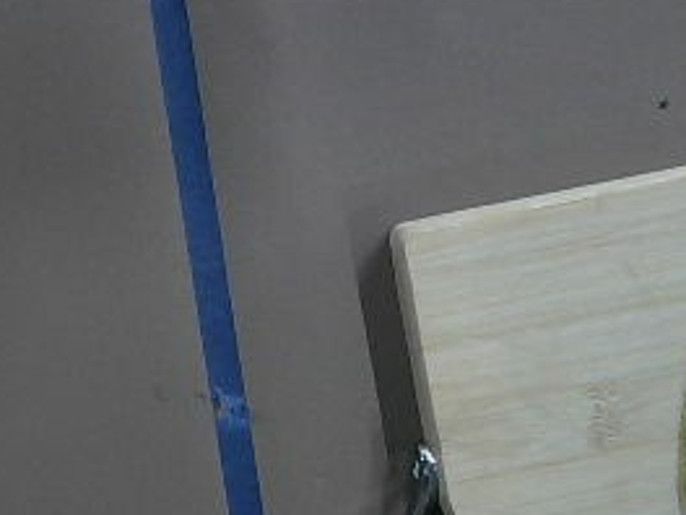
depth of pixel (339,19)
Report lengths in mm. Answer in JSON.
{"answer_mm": 337}
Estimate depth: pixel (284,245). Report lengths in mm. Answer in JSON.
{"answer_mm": 338}
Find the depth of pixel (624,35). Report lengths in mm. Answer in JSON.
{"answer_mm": 348}
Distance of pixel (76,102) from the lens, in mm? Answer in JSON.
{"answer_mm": 328}
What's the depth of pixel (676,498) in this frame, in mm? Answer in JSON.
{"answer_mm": 342}
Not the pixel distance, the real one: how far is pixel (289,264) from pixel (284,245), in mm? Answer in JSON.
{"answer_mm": 5}
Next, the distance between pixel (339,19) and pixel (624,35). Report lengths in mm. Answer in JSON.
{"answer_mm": 82}
